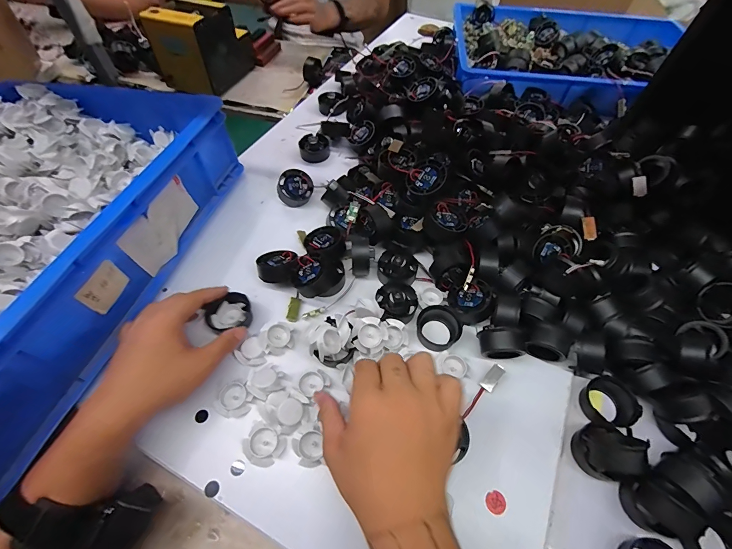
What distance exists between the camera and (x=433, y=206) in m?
0.446

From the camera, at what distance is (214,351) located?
360 mm

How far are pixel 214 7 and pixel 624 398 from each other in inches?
37.96

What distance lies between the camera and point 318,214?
536 mm

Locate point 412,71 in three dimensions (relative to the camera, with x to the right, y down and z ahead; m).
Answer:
(0.087, -0.380, 0.640)

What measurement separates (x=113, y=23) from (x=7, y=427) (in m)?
1.119

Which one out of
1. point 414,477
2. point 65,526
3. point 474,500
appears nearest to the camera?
point 414,477

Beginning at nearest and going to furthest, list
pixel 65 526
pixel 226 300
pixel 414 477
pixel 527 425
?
pixel 414 477 < pixel 65 526 < pixel 527 425 < pixel 226 300

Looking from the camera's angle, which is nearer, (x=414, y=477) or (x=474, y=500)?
(x=414, y=477)

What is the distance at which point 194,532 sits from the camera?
1.107 feet

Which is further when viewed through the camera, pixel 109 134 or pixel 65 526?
pixel 109 134

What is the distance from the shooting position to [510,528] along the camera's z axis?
32.1cm

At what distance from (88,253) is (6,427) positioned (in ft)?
0.559

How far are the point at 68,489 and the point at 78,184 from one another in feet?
1.174

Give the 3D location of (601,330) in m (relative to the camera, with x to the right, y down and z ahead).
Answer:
(0.279, 0.067, 0.406)

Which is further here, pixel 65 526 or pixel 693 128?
pixel 693 128

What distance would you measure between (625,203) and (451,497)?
0.474 meters

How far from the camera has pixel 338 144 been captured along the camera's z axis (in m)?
0.633

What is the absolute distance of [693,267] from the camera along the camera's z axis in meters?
0.412

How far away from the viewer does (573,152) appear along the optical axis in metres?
0.502

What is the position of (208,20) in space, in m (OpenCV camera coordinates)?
(-0.315, -0.507, 0.684)

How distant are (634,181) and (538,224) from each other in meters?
0.154

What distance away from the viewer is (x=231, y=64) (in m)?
0.773
